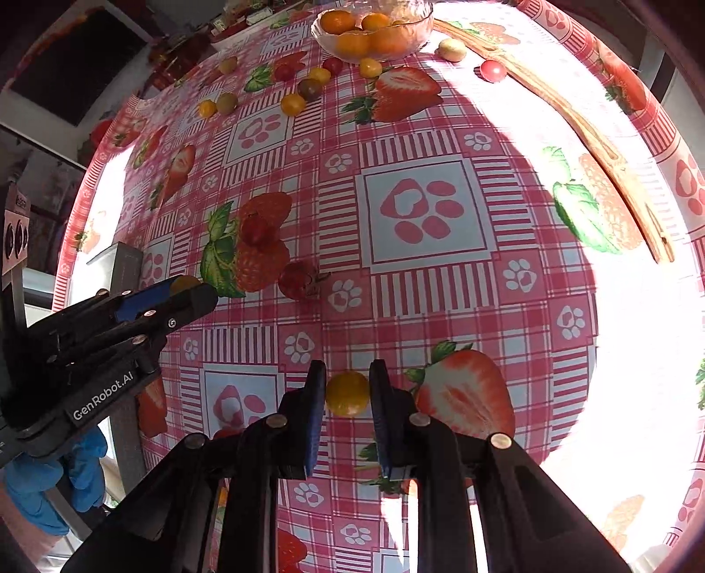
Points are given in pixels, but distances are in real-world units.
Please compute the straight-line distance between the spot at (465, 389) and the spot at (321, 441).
85 millimetres.
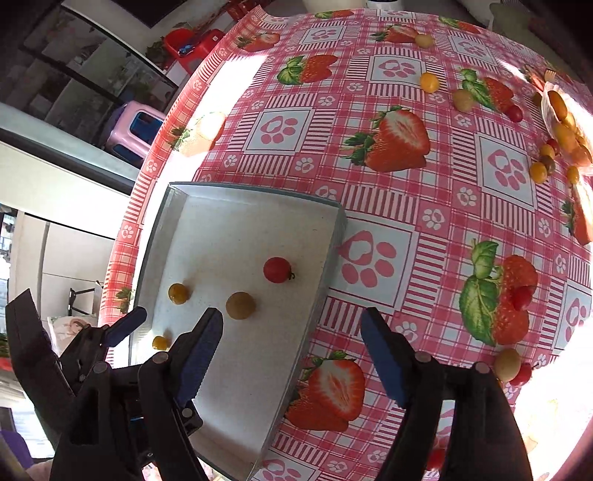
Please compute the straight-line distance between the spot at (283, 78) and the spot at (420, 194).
249 millimetres.
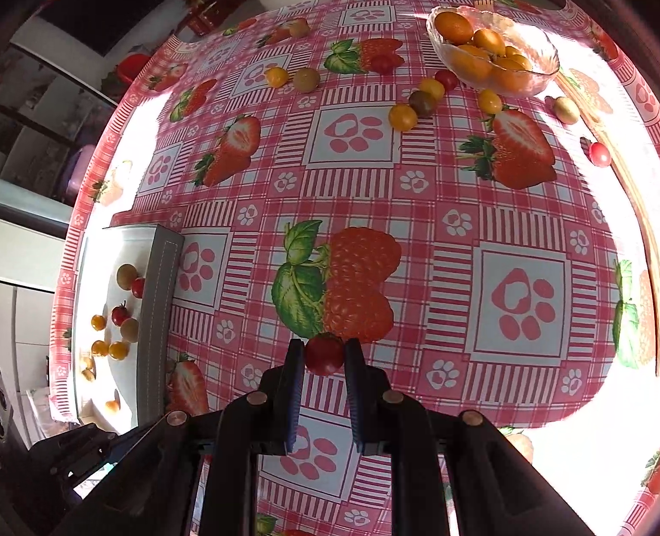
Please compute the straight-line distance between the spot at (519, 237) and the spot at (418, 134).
105 millimetres.
